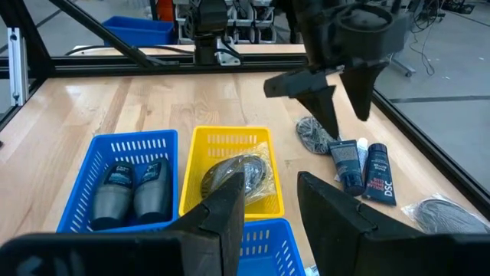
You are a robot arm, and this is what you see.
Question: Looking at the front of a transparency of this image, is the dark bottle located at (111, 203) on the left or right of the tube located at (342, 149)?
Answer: Left.

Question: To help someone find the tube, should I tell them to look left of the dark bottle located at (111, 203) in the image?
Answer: No.

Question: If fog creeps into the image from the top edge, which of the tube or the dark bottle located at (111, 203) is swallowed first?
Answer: The tube.

